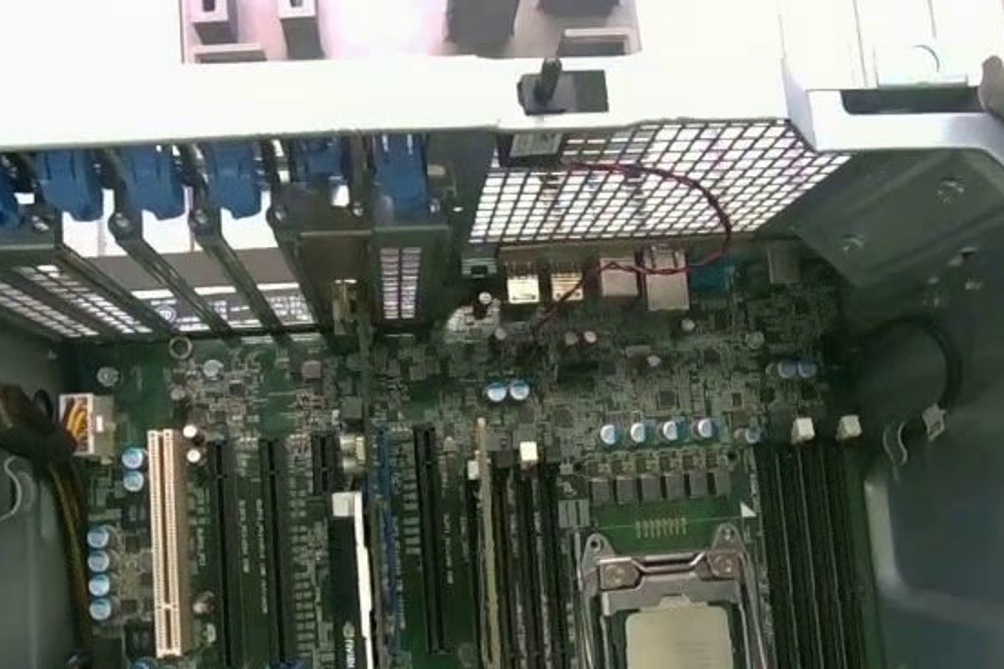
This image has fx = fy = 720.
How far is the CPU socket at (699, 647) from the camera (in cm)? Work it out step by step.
Physical size ≈ 7.5 cm
Edges: (583, 657), (763, 643)
Apparent size = √((763 - 583)² + (657 - 643)²) = 181 px
Distance = focal length · physical size / apparent size = 720 · 7.5 / 181 = 29.8 cm
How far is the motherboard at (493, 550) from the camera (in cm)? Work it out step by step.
Physical size ≈ 31.3 cm
Edges: (89, 576), (857, 528)
Apparent size = √((857 - 89)² + (576 - 528)²) = 769 px
Distance = focal length · physical size / apparent size = 720 · 31.3 / 769 = 29.3 cm
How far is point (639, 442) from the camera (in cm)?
29.6
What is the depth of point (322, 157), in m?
0.180
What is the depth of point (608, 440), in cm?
29.5
